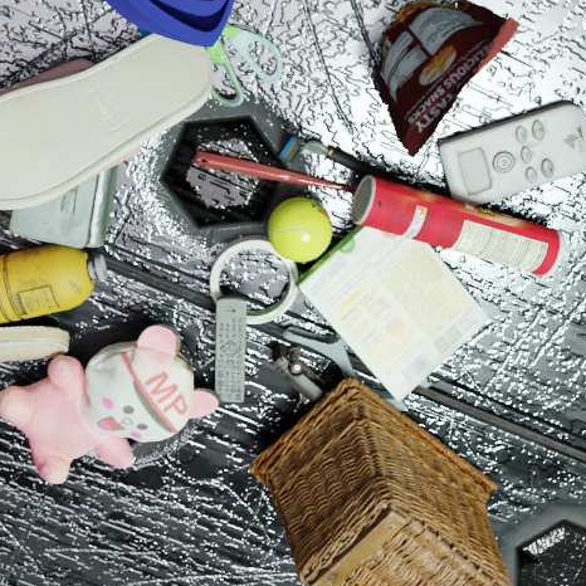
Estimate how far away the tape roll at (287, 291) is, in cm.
120.8
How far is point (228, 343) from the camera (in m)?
1.22
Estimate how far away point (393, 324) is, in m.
1.18
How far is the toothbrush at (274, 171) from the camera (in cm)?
116.9
